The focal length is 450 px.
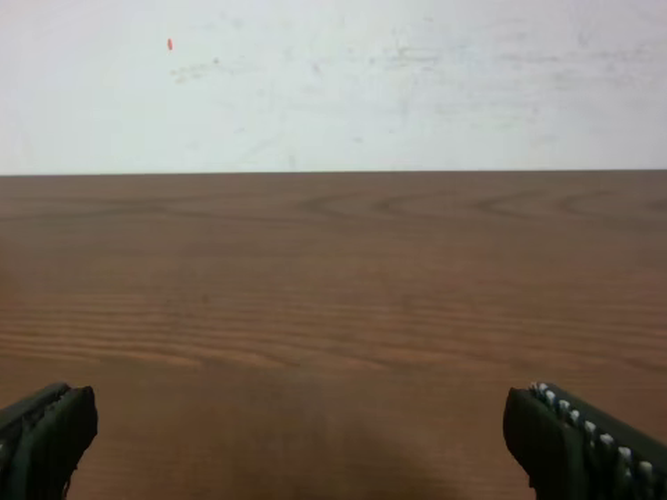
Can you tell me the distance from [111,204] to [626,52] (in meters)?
0.630

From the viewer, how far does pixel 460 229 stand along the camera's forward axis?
48.4cm

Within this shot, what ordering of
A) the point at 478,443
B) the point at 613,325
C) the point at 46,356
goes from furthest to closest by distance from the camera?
1. the point at 613,325
2. the point at 46,356
3. the point at 478,443

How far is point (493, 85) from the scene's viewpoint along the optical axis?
0.553 metres

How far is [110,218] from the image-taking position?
1.644ft

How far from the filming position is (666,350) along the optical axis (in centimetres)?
34.0

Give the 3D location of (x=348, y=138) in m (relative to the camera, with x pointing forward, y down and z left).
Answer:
(0.585, -0.144, -0.018)

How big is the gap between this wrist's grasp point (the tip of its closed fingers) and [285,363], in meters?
0.235

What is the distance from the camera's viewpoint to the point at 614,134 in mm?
588

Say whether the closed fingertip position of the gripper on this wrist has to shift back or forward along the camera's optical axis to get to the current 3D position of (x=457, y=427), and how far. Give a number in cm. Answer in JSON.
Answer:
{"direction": "forward", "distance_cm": 18.6}

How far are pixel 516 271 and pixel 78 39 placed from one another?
549 millimetres

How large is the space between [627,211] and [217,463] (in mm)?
501

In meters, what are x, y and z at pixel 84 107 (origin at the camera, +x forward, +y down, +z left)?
(0.556, -0.183, 0.320)

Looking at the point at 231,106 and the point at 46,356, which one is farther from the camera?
the point at 231,106

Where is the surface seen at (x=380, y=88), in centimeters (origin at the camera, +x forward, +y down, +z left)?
(55.3, -19.7, -5.6)

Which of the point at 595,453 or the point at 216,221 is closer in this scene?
the point at 595,453

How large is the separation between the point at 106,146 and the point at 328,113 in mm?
300

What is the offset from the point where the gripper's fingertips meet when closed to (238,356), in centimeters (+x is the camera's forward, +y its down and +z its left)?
(23.2, 4.4, 6.3)

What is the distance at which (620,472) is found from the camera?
70 millimetres

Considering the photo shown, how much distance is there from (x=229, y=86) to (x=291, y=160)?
0.120 metres

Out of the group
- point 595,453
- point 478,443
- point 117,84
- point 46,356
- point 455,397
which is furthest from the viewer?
point 117,84

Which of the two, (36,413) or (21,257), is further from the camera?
(21,257)

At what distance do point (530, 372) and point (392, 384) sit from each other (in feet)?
0.315

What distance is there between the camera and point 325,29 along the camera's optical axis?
0.517 meters

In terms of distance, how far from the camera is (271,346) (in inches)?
13.24

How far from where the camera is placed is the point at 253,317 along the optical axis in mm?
363

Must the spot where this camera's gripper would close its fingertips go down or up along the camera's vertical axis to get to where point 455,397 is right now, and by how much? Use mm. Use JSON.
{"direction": "down", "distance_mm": 63}
